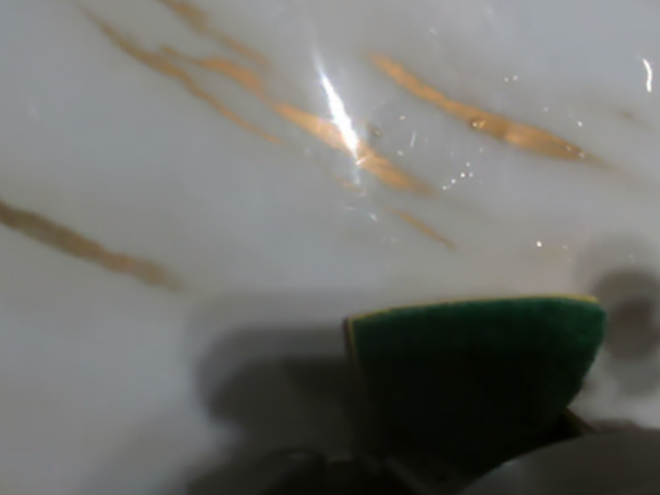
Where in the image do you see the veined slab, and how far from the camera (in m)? column 68, row 159, 0.20m
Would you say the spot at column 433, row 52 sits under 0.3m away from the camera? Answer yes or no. yes
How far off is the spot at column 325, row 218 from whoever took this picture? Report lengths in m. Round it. 0.21m
